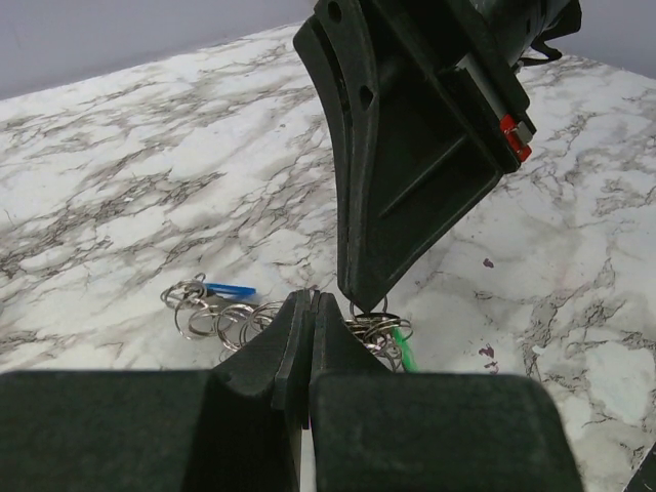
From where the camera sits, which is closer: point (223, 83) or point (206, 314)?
point (206, 314)

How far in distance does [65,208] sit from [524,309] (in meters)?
0.394

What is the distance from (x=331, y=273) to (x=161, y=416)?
0.274 metres

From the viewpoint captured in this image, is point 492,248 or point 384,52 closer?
point 384,52

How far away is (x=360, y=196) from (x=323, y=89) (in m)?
0.057

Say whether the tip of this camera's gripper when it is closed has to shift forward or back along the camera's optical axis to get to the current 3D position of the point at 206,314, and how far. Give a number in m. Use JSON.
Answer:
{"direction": "forward", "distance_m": 0.127}

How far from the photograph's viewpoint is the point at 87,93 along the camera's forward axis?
0.521 metres

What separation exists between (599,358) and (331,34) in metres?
0.251

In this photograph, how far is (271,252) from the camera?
0.321m

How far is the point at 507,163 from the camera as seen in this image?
0.534 ft

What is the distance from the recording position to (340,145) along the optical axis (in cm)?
17.4

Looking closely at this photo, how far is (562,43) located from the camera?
0.617m

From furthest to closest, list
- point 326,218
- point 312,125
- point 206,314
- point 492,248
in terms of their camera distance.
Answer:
point 312,125
point 326,218
point 492,248
point 206,314

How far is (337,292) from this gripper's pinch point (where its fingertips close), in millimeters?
145

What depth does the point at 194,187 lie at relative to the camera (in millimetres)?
381

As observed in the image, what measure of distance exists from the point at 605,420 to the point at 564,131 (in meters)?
0.332

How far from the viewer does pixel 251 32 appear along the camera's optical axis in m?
0.678

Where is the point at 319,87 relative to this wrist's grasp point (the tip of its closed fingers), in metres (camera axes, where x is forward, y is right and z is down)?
(0.032, 0.001, -0.093)

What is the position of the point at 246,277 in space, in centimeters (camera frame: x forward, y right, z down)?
(30.4, -6.4, 2.0)

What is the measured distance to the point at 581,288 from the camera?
29.3 centimetres

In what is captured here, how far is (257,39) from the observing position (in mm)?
653

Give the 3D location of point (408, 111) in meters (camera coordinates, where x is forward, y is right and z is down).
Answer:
(0.162, 0.031, -0.056)

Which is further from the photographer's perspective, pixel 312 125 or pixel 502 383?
pixel 312 125

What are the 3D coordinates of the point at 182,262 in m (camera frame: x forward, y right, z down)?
(0.315, -0.117, 0.009)

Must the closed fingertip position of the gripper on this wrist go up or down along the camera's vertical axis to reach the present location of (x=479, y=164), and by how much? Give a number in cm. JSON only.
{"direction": "up", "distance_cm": 5.5}

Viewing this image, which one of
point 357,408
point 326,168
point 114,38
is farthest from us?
point 114,38

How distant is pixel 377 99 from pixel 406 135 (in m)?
0.021
